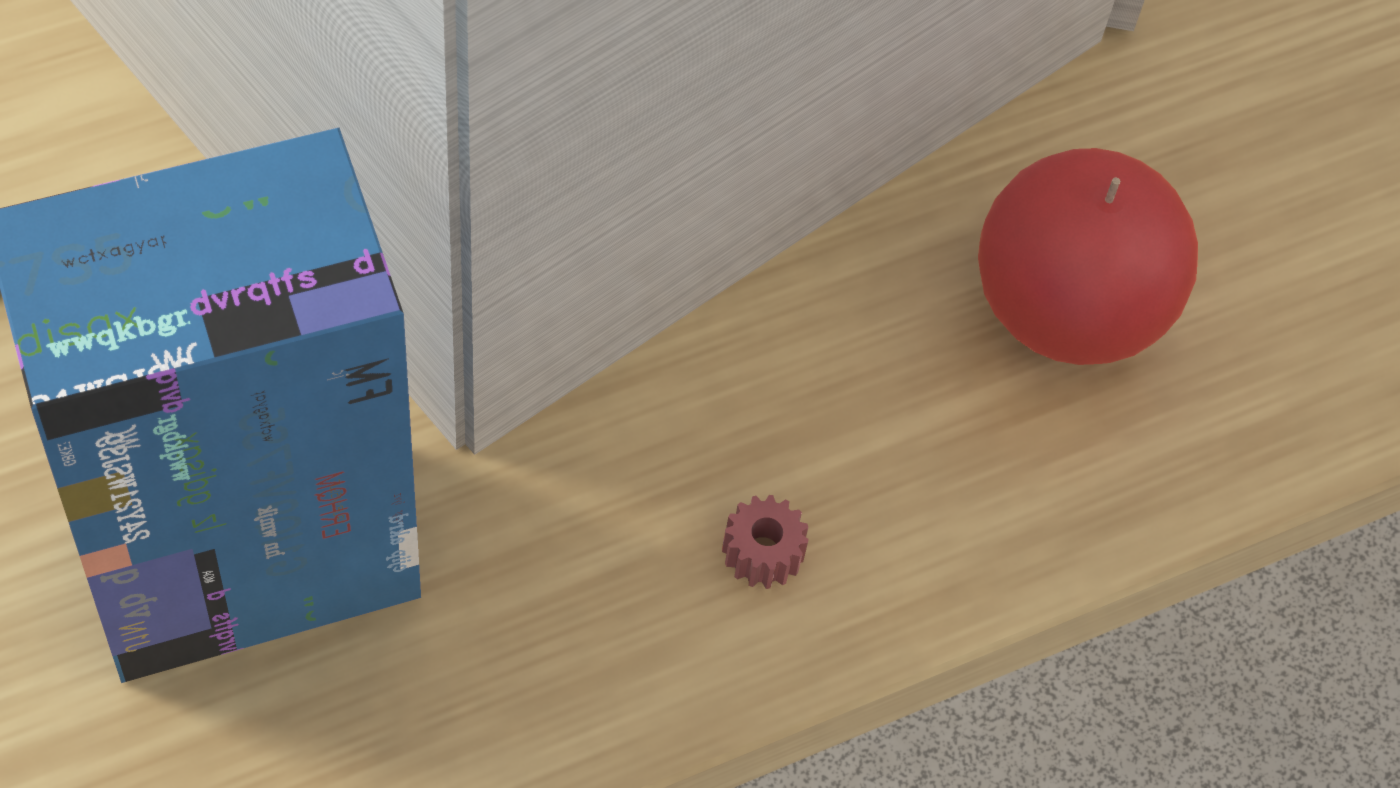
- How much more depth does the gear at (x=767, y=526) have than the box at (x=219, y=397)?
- 5.9 inches
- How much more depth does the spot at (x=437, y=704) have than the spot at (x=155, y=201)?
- 4.5 inches
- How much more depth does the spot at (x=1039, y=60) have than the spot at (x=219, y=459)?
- 8.4 inches
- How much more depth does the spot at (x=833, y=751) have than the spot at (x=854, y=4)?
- 28.2 inches
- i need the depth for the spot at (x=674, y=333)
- 31.3 inches
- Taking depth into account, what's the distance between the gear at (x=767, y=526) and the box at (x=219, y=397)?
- 8.2 inches
